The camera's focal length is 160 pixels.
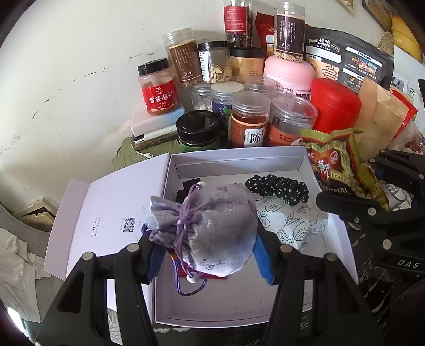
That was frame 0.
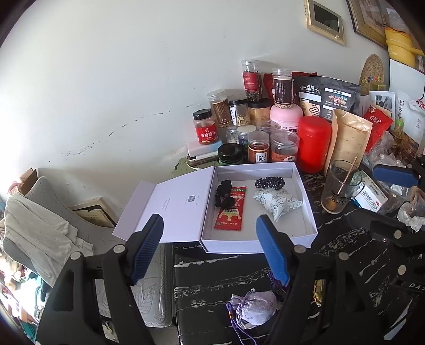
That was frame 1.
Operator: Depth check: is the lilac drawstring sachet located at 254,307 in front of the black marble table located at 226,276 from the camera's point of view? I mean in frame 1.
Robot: Yes.
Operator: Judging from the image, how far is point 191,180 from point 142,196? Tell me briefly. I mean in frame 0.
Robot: Looks like 7.5 cm.
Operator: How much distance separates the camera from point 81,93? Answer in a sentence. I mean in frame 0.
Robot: Point 81,93 sits about 25.3 cm away.
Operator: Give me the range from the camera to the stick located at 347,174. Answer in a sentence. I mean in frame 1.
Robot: It's roughly 28.6 cm from the lens.
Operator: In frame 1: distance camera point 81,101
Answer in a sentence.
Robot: It's about 42.8 cm away.
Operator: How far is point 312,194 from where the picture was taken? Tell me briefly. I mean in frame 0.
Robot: 22.4 cm from the camera.
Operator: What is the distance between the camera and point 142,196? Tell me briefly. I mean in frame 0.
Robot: Somewhere near 20.2 cm.
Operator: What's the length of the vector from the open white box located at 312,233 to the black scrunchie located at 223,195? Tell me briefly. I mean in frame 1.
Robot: Estimated: 23.7 cm.
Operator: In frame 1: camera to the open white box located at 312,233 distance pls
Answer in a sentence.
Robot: The camera is 26.1 cm from the open white box located at 312,233.
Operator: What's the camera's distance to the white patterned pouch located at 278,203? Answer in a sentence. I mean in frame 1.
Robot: I'd say 32.7 cm.
